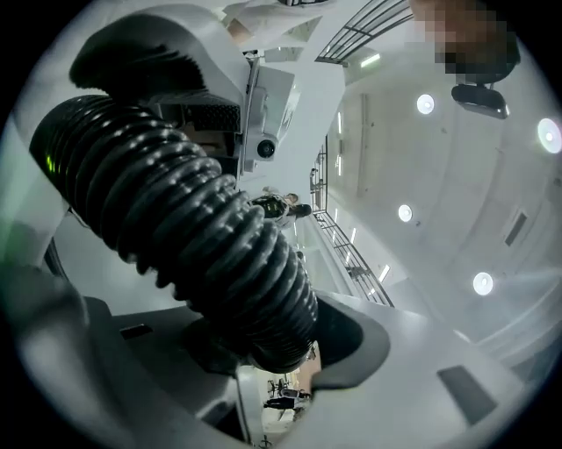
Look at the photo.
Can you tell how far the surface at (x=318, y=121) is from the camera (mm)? 3109
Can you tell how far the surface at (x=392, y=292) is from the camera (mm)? 3079
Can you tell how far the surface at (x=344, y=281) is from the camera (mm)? 3468
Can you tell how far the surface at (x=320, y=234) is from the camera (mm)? 5213
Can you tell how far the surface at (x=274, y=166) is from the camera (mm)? 3900
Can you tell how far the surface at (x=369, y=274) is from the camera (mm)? 3736
